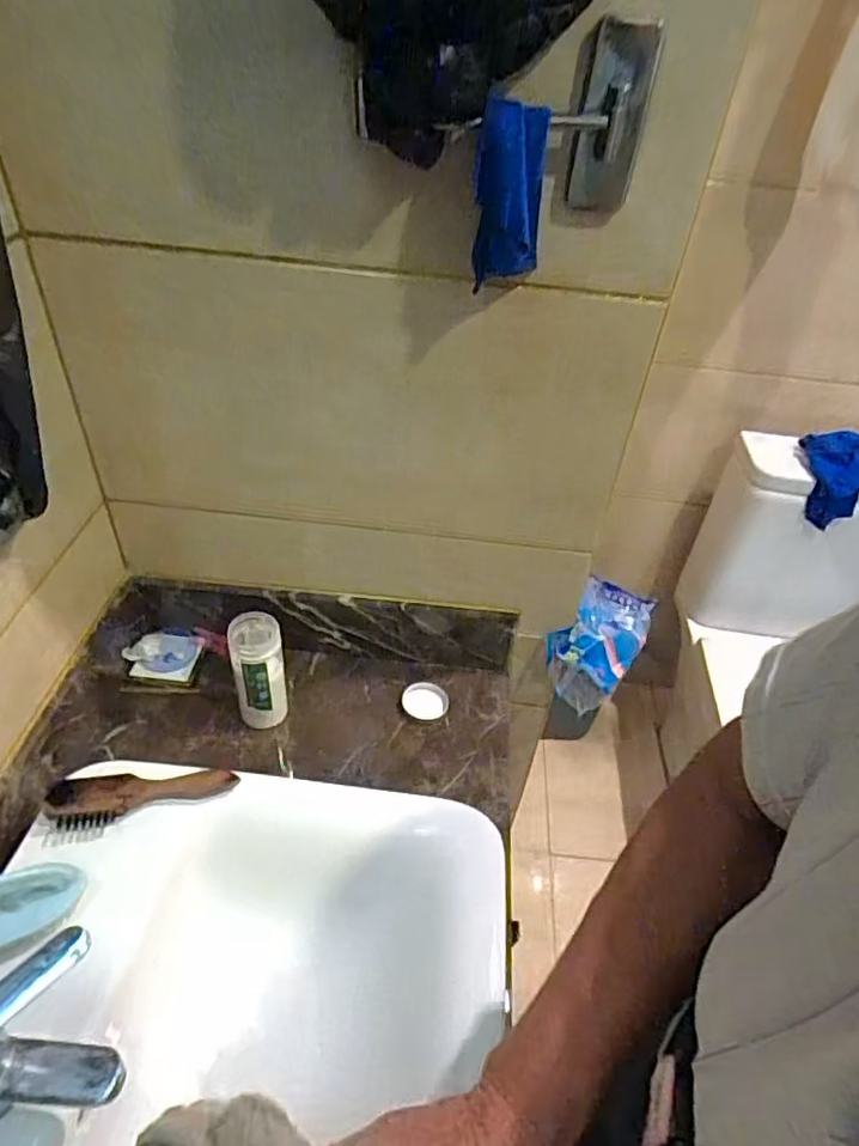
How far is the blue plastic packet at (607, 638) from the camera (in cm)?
98.2
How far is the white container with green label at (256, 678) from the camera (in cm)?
83.0
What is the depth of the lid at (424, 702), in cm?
89.8
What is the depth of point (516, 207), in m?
0.571
